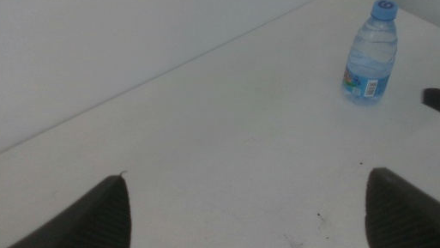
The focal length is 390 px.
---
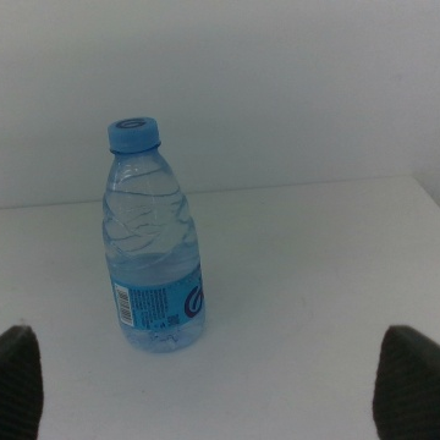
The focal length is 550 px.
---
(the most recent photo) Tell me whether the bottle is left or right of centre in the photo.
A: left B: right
A
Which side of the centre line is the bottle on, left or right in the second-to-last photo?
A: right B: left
A
